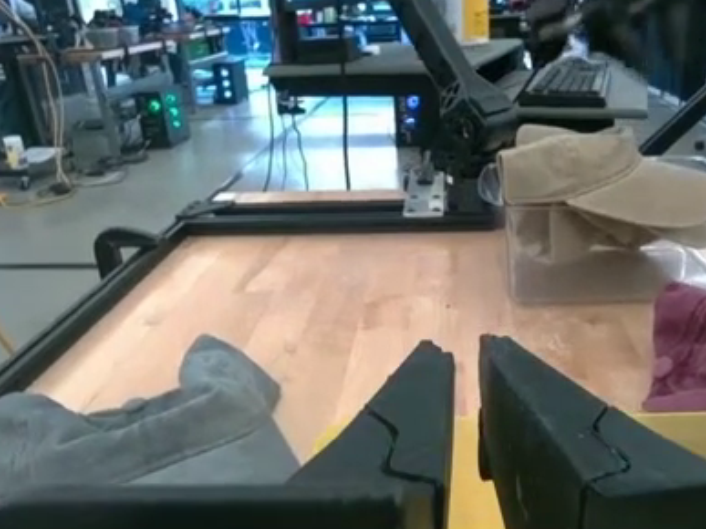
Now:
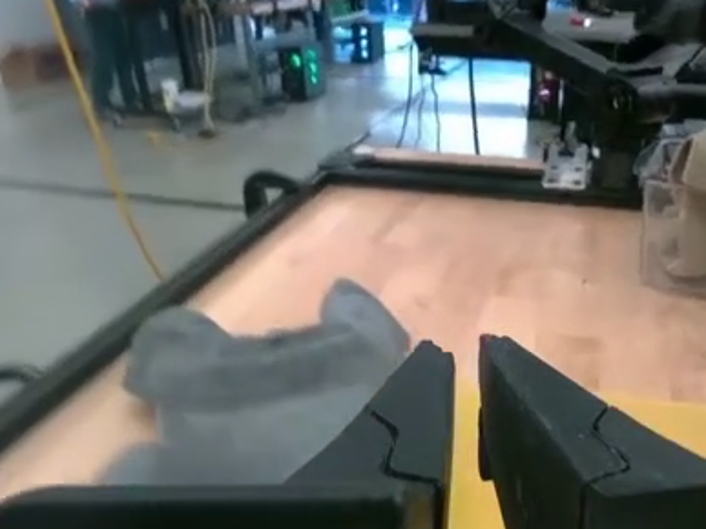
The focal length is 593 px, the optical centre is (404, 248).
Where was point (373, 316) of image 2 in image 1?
[237, 371]
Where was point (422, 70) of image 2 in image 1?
[281, 110]
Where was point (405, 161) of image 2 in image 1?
[267, 204]
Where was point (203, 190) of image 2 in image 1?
[58, 250]
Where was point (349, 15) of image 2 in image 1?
[208, 56]
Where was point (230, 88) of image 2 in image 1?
[84, 139]
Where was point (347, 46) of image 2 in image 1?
[209, 87]
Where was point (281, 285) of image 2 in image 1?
[140, 349]
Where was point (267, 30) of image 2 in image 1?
[120, 75]
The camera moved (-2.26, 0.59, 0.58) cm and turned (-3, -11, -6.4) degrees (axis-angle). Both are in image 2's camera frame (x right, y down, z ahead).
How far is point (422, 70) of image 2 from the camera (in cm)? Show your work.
Match in image 1: (281, 110)
Lens distortion: small
Without the rotation = (281, 110) rotated by (3, 11, 6.4) degrees = (413, 73)
Shift in x = 413 − 422 = -9 px, too small to triangulate
Depth ≈ 134.9 cm
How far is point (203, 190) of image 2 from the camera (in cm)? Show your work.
Match in image 1: (58, 250)
Lens distortion: small
Without the rotation = (58, 250) rotated by (3, 11, 6.4) degrees = (199, 191)
Shift in x = 199 − 203 = -4 px, too small to triangulate
Depth ≈ 312.8 cm
